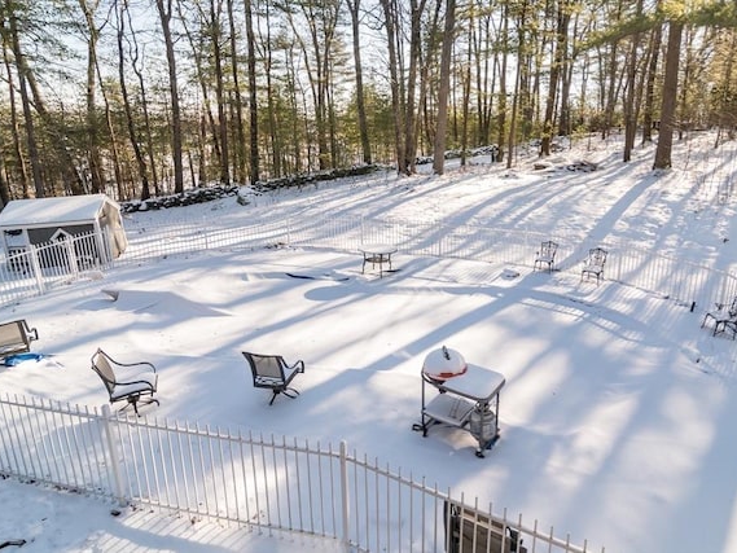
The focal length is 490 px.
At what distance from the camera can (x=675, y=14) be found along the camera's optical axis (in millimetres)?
15219

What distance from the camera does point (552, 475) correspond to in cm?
537

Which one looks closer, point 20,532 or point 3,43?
point 20,532

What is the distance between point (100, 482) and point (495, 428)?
4406 millimetres

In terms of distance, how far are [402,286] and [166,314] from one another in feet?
17.0

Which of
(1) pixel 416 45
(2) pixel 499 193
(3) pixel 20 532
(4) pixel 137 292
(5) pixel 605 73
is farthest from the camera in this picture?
(5) pixel 605 73

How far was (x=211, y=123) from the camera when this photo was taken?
32.2m

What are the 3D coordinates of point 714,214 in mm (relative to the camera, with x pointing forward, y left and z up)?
(15966, -11046, 1990)

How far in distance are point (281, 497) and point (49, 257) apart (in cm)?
1185

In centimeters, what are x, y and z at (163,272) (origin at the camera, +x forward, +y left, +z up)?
(1239, 523, 10)

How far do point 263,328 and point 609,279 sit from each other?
813 centimetres

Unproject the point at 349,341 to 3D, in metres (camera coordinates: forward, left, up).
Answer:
(8.80, 0.35, -1.16)

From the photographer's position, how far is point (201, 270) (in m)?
12.4

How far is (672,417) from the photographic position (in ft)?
21.3

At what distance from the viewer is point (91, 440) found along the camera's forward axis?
18.9ft

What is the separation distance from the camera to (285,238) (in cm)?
1557

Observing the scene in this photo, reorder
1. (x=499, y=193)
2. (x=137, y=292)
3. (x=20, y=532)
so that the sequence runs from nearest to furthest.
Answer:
(x=20, y=532) < (x=137, y=292) < (x=499, y=193)

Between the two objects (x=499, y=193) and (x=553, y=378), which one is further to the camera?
(x=499, y=193)

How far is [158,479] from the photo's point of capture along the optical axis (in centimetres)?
538

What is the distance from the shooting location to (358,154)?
145ft

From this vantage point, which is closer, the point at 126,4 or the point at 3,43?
the point at 3,43

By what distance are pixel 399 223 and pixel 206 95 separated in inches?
829

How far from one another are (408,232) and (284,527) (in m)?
12.0
